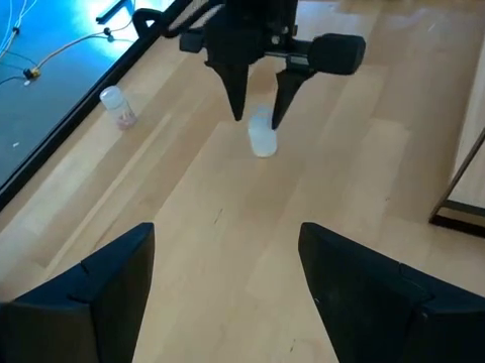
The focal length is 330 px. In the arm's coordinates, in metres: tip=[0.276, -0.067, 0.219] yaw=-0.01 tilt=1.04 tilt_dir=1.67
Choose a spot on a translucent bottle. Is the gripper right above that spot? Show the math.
Translucent bottle: at (113, 100)
Where the gripper would land: below the picture
Error right in the picture ~ -0.172 m
Error up in the picture ~ 0.352 m
Picture right, in the arm's axes = (cos(yaw), sin(yaw)) = (cos(-0.01), sin(-0.01)) = (1.000, -0.010)
Picture up, in the arm's axes = (-sin(yaw), cos(yaw)) = (0.010, 1.000)
Move = error right * picture right + error up * picture up = -0.172 * (1.000, -0.010) + 0.352 * (0.010, 1.000) = (-0.168, 0.354) m
Target = tip + move = (0.276, -0.067) + (-0.168, 0.354) = (0.108, 0.287) m
Length of the move = sqrt((-0.168)**2 + 0.354**2) = 0.392 m
Lined up (within 0.02 m)? 0.392 >= 0.02, so no
